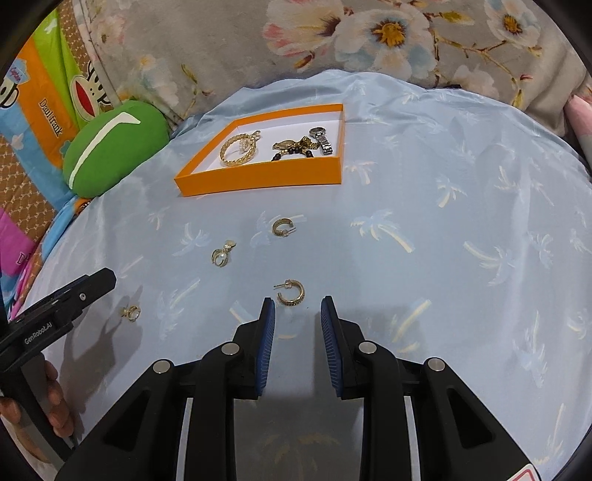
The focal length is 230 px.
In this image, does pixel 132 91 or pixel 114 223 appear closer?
pixel 114 223

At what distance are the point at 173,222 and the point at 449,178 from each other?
317mm

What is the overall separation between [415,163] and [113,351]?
1.182ft

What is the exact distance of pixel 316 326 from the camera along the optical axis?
0.130m

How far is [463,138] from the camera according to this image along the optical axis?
23.8cm

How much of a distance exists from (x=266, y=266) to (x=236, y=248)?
3.7cm

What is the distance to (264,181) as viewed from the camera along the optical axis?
237mm

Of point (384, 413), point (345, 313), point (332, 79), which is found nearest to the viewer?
point (384, 413)

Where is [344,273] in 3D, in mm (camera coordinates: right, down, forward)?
(32, 17, 152)

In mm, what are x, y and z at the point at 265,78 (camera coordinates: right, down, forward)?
(-77, -403, 428)

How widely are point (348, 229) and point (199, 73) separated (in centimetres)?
55.7

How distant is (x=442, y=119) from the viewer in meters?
0.274

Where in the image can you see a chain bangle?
(237,152)

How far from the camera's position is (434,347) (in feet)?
0.338

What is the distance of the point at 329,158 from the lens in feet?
0.668

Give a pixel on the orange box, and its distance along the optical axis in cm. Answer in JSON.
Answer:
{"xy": [258, 181], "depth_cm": 23.8}

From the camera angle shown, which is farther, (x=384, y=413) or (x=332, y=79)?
(x=332, y=79)

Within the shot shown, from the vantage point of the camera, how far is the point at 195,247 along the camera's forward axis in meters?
0.201

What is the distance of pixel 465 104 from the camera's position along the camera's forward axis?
0.280m

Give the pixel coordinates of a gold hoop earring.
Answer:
(291, 293)
